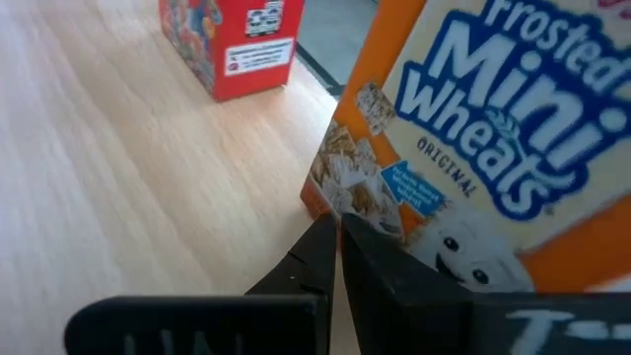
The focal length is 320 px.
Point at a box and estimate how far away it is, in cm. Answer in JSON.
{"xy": [231, 35], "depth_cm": 13.5}
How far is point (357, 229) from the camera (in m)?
0.09
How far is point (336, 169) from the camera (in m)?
0.11
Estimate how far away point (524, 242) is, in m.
0.06
